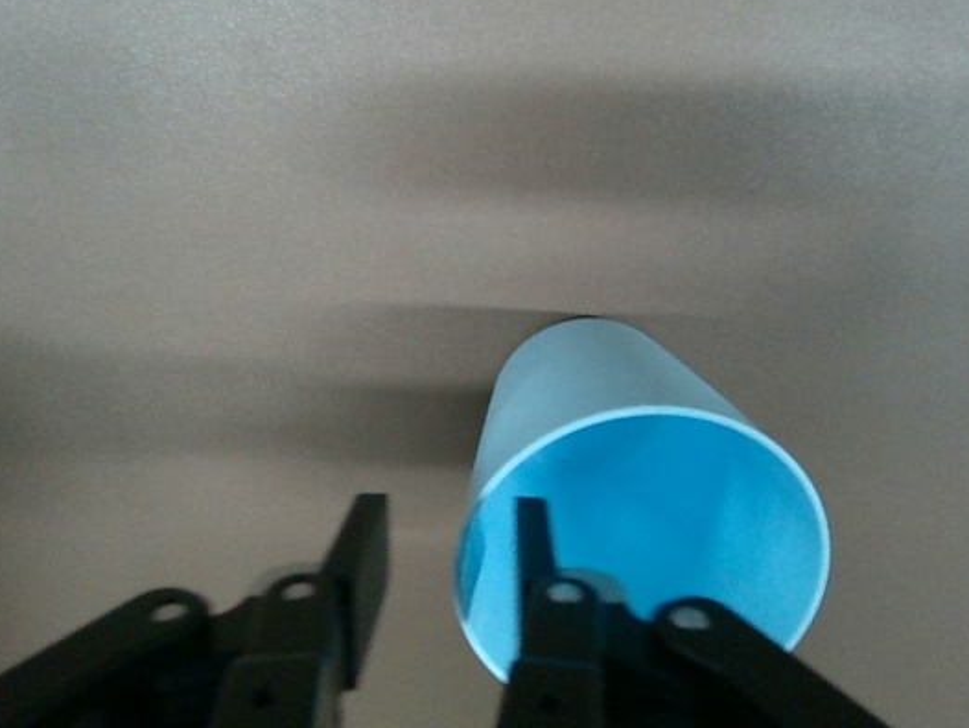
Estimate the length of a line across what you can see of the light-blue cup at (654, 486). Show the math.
Actual span: about 6.7 cm
Edges: (469, 506), (801, 471)
Span in pixels = sqrt((801 - 469)^2 + (506 - 471)^2) = 334 px
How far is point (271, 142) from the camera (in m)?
0.199
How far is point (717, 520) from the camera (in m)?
0.184
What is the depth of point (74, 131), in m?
0.196
